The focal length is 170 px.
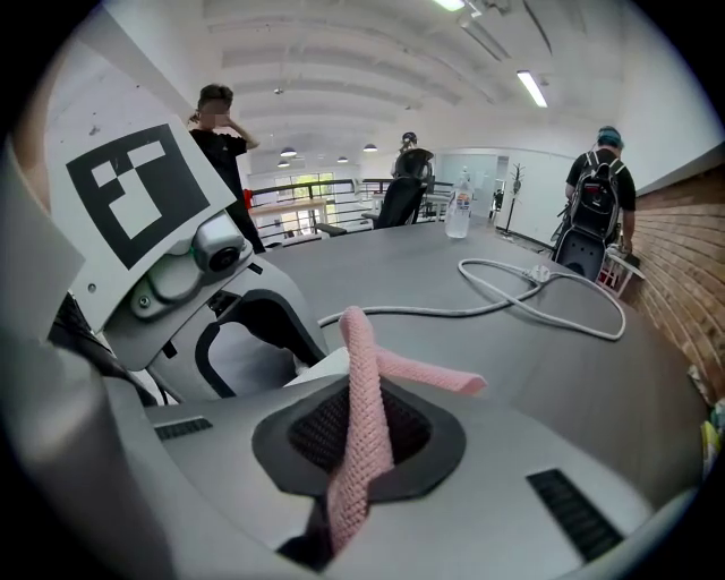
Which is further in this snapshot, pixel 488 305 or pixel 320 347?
pixel 488 305

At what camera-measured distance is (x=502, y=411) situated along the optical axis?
0.100 metres

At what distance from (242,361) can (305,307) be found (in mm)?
103

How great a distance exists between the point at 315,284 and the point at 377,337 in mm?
150

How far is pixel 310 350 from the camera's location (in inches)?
5.25

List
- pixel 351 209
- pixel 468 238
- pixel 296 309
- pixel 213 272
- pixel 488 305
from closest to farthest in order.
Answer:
pixel 213 272 < pixel 296 309 < pixel 488 305 < pixel 468 238 < pixel 351 209

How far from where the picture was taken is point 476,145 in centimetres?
346.1

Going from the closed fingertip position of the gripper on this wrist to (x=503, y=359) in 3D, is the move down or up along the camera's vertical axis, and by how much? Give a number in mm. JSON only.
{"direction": "down", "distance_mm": 24}

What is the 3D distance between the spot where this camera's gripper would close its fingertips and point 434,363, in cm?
9.0

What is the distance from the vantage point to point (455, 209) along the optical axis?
457 mm

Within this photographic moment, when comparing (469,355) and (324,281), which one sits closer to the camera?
(469,355)

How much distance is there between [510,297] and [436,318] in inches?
5.26

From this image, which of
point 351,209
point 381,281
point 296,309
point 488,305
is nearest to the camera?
point 296,309

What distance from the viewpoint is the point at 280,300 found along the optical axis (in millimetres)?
123

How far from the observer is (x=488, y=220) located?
13.556ft

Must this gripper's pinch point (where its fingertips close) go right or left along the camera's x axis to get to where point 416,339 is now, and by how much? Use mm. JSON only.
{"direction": "right", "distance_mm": 64}

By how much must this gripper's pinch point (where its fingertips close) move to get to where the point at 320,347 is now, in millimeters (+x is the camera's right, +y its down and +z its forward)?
(-31, -2, 32)

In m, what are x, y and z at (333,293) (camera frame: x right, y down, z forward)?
(-0.048, 0.010, 0.256)

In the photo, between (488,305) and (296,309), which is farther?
(488,305)

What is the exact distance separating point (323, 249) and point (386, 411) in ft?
1.318

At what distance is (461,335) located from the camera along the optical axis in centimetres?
17.7

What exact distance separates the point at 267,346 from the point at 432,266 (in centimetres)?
30.9

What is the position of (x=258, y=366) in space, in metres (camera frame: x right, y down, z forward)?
(-0.109, 0.081, 0.150)

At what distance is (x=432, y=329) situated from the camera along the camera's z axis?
190mm

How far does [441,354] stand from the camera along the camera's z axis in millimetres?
160

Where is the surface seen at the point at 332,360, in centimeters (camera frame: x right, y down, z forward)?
(-2.6, 5.8, 12.7)

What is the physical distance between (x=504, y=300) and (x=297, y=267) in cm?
38.4
